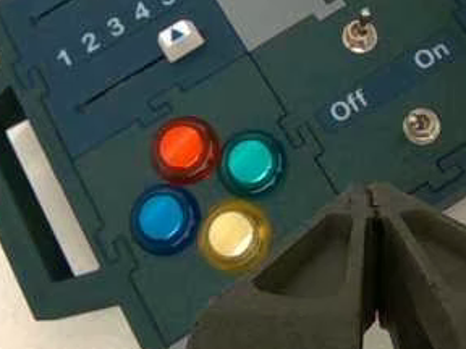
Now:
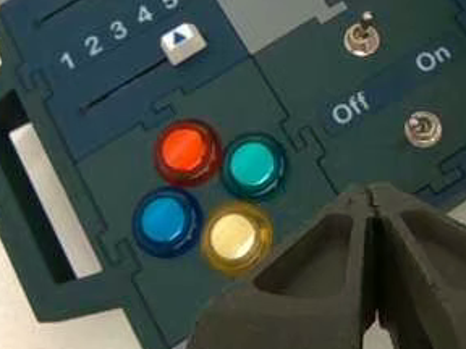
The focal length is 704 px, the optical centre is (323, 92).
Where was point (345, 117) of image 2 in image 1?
[343, 114]
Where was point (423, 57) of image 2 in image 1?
[421, 54]
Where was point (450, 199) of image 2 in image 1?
[449, 196]
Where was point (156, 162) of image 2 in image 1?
[153, 159]
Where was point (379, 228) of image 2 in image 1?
on the gripper
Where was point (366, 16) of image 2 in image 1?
[364, 13]
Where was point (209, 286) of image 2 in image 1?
[208, 285]
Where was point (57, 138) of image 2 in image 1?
[54, 135]
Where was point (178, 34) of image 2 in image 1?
[176, 31]
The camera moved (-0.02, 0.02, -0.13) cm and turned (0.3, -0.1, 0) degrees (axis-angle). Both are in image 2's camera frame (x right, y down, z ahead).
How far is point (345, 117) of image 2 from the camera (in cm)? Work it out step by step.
Same point in image 1: (343, 114)
Lens distortion: small
Corrected for the turn = (343, 114) rotated by (-0.3, 0.1, 0) degrees = (344, 118)
Disparity in x = 344 − 345 = -1 px, too small to triangulate
Depth ≈ 33.4 cm
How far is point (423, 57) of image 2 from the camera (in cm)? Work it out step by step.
Same point in image 1: (421, 54)
Lens distortion: small
Corrected for the turn = (421, 54) rotated by (-0.3, 0.1, 0) degrees = (422, 58)
Disparity in x = 422 − 423 = -1 px, too small to triangulate
Depth ≈ 33.9 cm
